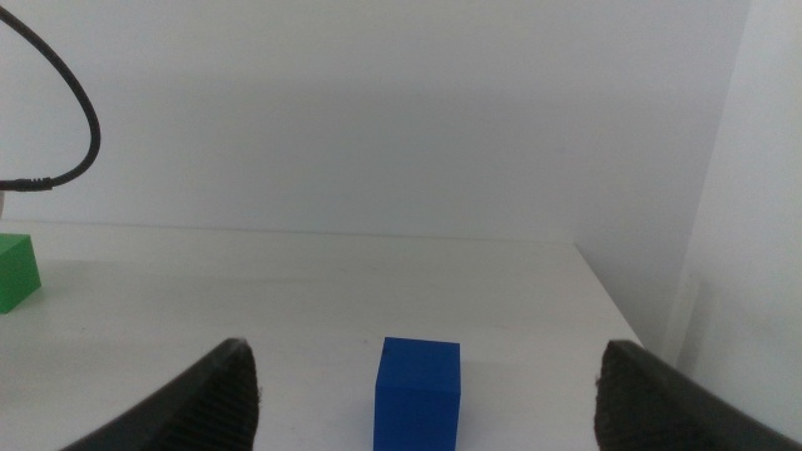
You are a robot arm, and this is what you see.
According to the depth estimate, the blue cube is 13.0 inches from the camera.
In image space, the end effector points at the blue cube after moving down.
